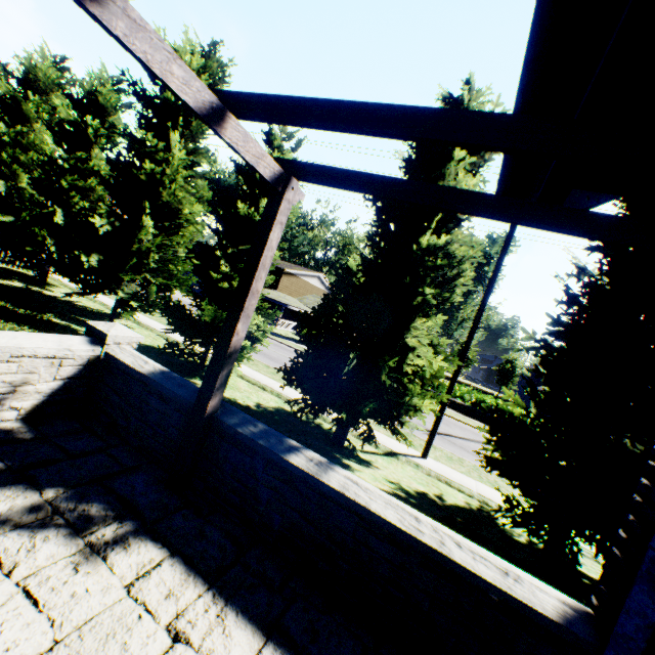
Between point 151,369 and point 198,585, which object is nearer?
point 198,585

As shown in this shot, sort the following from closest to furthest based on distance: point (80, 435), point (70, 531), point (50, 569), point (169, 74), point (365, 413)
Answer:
point (169, 74)
point (50, 569)
point (70, 531)
point (80, 435)
point (365, 413)

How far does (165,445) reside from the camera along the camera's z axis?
3.25 metres

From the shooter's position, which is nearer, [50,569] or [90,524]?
[50,569]

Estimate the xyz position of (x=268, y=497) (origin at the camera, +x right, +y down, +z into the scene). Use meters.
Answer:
(-0.50, 1.45, 2.78)

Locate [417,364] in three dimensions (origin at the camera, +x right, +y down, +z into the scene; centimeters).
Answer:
(244, 102, 891)

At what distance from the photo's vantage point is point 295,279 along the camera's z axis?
45.8 m

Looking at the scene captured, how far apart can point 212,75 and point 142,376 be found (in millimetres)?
15126

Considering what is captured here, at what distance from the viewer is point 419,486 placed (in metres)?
8.80

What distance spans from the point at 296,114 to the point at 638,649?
330 cm

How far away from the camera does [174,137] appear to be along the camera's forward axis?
12312mm

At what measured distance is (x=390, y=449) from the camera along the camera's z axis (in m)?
10.6

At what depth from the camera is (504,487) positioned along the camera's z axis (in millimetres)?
11031

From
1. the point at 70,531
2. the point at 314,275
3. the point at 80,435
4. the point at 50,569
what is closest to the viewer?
the point at 50,569

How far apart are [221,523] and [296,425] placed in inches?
283

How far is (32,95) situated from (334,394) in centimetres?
2182

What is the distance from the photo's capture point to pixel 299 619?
2230mm

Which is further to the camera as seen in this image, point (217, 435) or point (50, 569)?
point (217, 435)

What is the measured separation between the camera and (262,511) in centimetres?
279

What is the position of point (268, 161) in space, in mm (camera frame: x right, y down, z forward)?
(-470, -1329, 2617)

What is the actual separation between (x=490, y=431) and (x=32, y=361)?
338 inches

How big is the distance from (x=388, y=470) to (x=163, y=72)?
31.1 ft

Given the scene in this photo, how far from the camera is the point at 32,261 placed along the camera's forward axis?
1516cm
